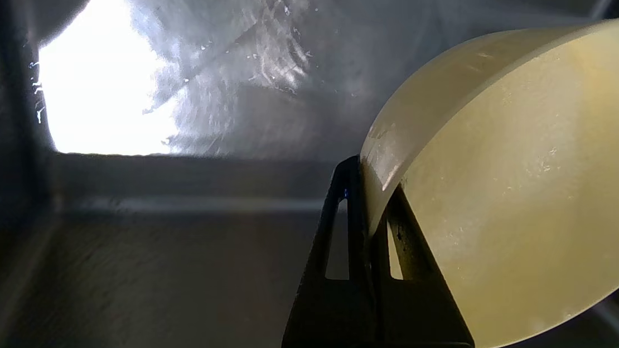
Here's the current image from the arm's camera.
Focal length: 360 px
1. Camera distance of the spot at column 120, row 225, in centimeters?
29.1
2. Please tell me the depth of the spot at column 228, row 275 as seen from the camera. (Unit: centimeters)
28.7
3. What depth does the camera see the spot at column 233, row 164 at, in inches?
12.4
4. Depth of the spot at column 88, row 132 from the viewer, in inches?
10.7
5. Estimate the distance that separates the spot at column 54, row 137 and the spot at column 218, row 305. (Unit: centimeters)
16.9
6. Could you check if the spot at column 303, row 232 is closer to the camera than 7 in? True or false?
False
